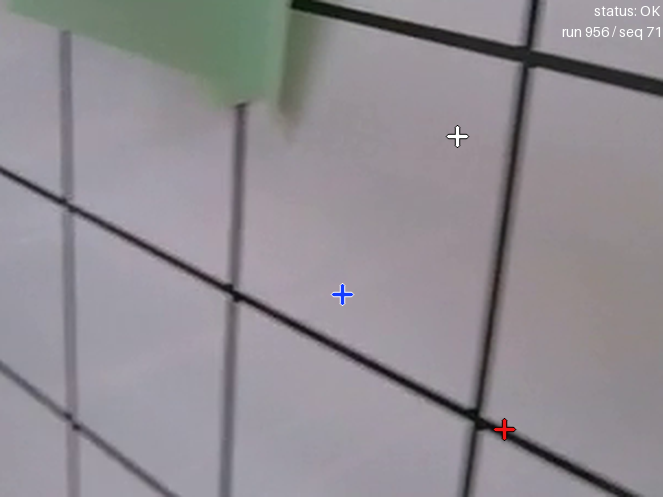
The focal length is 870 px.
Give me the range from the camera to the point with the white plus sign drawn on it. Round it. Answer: 0.22 metres.
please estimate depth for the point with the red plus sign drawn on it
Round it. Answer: 0.23 metres.
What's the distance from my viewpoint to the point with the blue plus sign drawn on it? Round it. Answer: 0.26 metres.
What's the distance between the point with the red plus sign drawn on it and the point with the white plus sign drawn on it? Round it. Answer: 0.08 metres.
